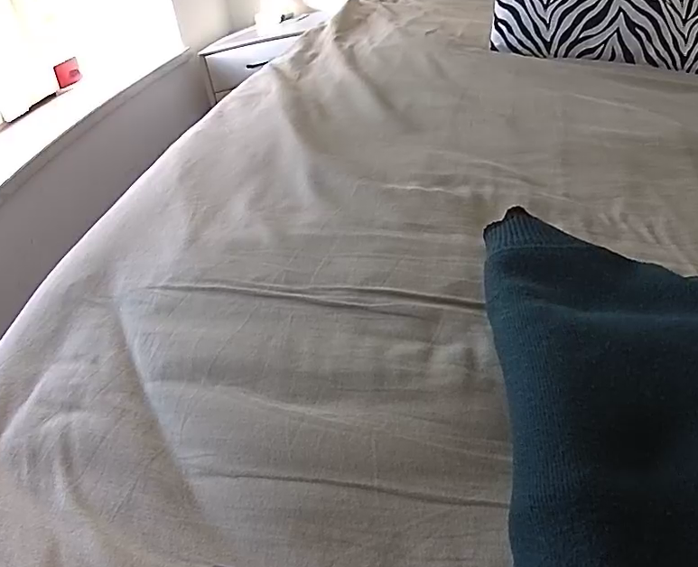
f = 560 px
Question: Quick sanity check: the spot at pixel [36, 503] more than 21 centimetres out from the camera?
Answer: Yes

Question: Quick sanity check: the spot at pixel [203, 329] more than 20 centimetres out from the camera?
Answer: Yes

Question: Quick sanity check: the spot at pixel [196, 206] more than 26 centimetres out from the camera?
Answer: Yes

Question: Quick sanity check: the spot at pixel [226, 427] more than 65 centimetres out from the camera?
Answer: No

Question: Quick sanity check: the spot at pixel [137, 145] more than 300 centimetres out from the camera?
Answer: No

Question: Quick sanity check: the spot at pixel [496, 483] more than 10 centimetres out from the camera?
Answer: Yes

